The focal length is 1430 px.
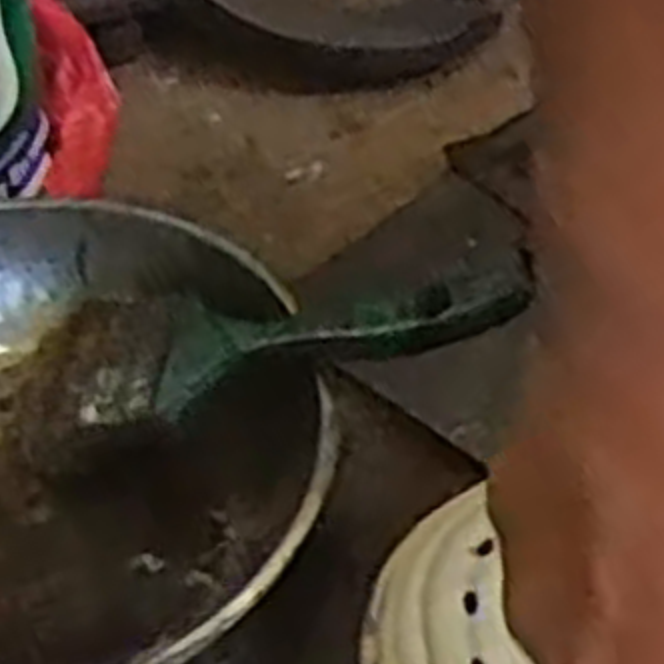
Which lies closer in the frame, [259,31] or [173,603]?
[173,603]

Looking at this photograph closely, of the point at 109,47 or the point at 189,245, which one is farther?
the point at 109,47

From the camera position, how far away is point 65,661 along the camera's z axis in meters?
0.512

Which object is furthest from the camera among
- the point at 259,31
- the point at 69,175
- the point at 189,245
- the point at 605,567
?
the point at 259,31

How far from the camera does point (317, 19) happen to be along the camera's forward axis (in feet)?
2.495

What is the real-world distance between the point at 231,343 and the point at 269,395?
0.026m

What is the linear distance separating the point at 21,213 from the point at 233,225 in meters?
0.113

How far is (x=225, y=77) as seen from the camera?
2.534 ft

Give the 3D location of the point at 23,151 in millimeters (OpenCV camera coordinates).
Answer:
(-148, -87, 674)

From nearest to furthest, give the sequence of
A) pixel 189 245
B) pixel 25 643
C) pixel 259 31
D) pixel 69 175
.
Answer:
1. pixel 25 643
2. pixel 189 245
3. pixel 69 175
4. pixel 259 31

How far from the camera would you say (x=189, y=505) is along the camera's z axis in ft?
1.753

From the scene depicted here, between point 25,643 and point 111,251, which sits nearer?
point 25,643

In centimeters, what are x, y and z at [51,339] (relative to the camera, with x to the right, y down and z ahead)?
(-11.6, 0.3, 58.1)

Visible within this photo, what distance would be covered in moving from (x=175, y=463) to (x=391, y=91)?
291 millimetres

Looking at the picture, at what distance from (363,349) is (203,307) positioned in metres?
0.077

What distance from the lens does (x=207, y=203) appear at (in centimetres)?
69.4

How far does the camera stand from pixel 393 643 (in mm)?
446

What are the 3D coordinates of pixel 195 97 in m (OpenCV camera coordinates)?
(-0.074, -0.127, 0.765)

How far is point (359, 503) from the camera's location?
53.7 cm

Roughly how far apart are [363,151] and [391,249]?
9.0 centimetres

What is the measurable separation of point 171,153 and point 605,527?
52.8cm

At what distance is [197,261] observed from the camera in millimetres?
572

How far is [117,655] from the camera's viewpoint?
51.4 cm
